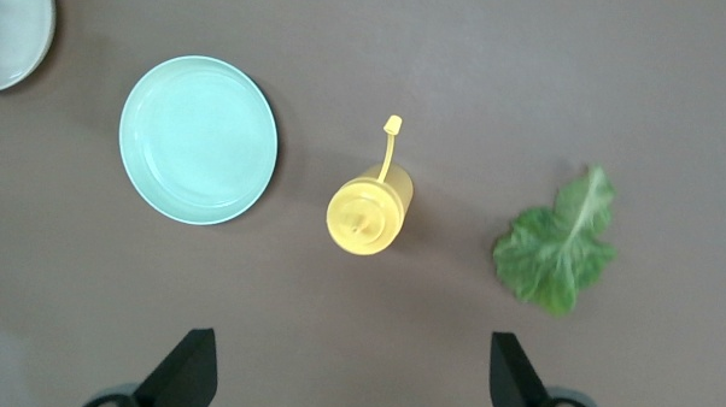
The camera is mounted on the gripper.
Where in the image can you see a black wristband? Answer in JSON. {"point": null}
